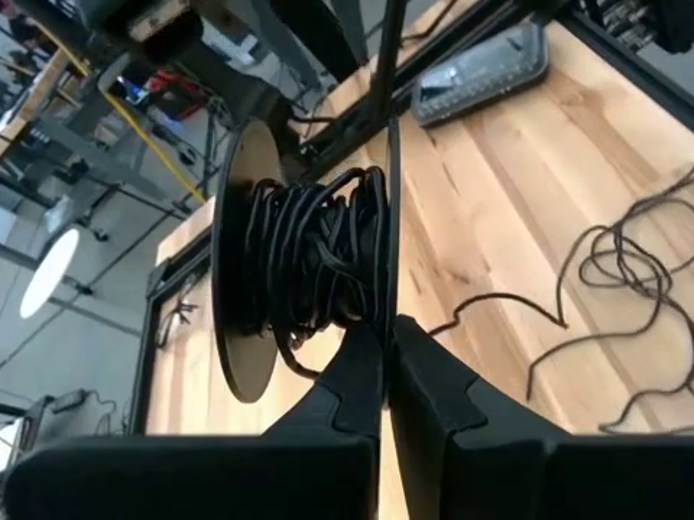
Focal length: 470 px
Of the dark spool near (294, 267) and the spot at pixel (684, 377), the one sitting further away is the spot at pixel (684, 377).
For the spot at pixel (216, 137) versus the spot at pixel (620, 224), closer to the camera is the spot at pixel (620, 224).
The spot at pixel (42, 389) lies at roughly 3056 mm from the camera.
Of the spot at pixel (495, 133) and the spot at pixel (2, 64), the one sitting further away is the spot at pixel (2, 64).
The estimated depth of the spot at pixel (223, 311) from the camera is 107 mm.
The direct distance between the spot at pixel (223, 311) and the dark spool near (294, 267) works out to 20 mm.
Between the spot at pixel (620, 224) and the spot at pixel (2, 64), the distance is 4070 mm.
